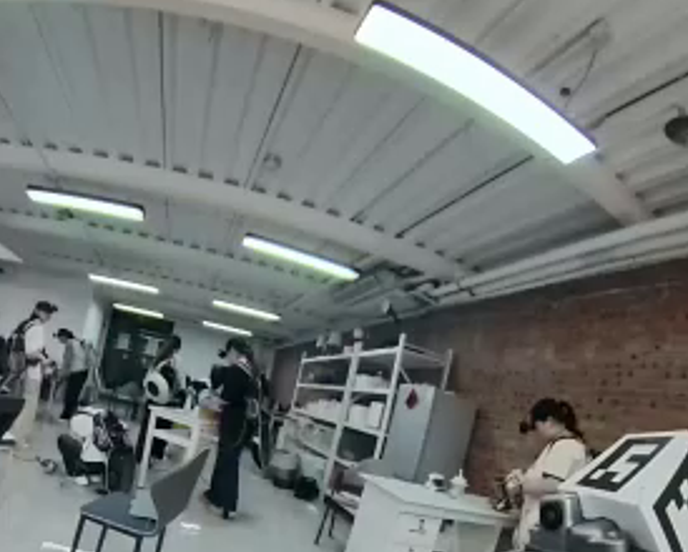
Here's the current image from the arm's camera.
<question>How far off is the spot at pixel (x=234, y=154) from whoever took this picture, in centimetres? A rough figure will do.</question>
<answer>~309 centimetres</answer>
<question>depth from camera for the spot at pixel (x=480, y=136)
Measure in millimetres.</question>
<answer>~2550 millimetres</answer>
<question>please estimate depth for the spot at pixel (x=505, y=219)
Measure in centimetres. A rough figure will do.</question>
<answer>~335 centimetres</answer>
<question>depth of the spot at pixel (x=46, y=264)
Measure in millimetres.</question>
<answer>~4163 millimetres</answer>
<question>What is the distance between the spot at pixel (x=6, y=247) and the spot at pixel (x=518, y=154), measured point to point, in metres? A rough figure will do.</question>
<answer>~5.59 metres</answer>
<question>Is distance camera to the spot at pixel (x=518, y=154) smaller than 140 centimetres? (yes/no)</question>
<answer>No</answer>
